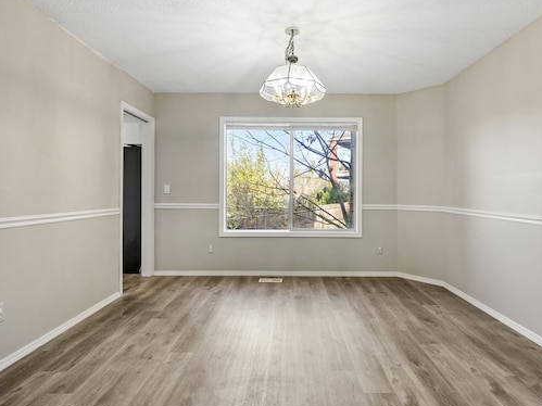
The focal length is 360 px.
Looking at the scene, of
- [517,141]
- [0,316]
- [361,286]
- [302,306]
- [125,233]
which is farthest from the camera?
[125,233]

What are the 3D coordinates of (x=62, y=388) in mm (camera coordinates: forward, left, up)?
(2229, 1216, -1083)

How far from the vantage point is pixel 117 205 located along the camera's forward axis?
4.07 metres

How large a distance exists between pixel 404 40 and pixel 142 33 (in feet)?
7.58

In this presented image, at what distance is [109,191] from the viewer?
153 inches

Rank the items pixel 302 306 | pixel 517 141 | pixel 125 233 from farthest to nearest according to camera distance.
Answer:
pixel 125 233, pixel 302 306, pixel 517 141

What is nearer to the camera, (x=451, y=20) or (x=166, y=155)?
(x=451, y=20)

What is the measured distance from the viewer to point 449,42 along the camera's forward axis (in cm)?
317

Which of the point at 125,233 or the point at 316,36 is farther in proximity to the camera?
the point at 125,233

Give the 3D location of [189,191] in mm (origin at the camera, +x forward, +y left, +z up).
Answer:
(5070, 1117, 162)

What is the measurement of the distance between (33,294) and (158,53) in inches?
94.0

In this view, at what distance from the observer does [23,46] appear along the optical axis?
264 cm

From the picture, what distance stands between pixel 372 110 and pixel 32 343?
4449 millimetres

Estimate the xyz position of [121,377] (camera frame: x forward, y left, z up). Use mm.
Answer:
(2340, 926, -1082)

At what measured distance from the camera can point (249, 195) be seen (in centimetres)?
517

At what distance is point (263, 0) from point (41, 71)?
1.77m

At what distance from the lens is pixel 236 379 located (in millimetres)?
2267

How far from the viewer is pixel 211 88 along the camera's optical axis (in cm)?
479

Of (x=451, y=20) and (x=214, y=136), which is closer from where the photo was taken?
(x=451, y=20)

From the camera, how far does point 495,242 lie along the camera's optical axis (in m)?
3.30

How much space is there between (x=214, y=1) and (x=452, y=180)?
325 centimetres

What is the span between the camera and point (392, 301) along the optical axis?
381 centimetres

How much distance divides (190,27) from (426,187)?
11.0ft
